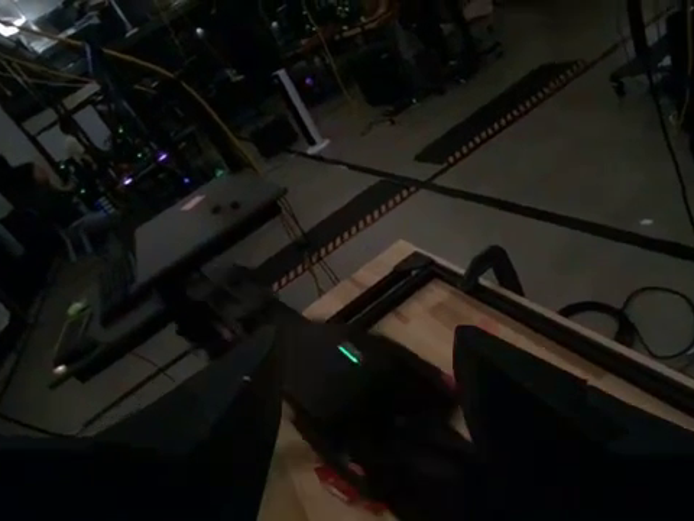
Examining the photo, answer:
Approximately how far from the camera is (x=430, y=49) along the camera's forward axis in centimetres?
486.1

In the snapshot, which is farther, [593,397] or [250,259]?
[250,259]

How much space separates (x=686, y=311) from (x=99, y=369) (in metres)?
1.799

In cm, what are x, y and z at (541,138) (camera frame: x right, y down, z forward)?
(123.1, -77.5, 301.6)

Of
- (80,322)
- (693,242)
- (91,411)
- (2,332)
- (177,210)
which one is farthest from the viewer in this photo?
(2,332)

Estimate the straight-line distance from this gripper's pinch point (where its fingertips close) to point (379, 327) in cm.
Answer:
72.2

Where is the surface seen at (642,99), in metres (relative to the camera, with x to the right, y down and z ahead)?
(1.735, -0.948, 2.803)

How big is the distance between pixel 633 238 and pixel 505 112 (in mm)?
1971

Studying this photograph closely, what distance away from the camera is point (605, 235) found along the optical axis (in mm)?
2043

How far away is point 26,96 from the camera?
4.650 meters

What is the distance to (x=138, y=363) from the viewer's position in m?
3.080

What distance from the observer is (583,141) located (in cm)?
274.1

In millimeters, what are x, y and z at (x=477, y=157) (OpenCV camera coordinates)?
(881, -699, 3208)

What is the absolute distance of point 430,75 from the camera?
4842 mm

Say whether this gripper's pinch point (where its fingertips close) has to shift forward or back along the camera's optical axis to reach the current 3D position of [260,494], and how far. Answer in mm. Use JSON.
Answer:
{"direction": "back", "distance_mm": 23}

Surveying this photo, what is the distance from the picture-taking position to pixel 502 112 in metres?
3.635

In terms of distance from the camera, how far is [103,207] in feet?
14.777

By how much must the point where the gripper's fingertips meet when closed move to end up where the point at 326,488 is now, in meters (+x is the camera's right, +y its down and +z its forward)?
(-0.034, 0.276, 0.492)

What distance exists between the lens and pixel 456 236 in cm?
258.0

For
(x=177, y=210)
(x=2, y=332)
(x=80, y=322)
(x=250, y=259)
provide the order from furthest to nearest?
1. (x=2, y=332)
2. (x=250, y=259)
3. (x=177, y=210)
4. (x=80, y=322)

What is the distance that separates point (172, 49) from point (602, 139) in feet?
14.883

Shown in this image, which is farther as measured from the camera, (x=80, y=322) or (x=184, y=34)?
(x=184, y=34)

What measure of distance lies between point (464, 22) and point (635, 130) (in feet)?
9.191

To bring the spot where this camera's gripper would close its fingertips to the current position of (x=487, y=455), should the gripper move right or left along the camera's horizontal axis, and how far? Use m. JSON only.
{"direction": "right", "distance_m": 0.021}

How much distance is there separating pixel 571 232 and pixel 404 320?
164.5cm

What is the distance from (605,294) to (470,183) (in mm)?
1358

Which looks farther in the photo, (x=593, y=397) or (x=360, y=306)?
(x=360, y=306)
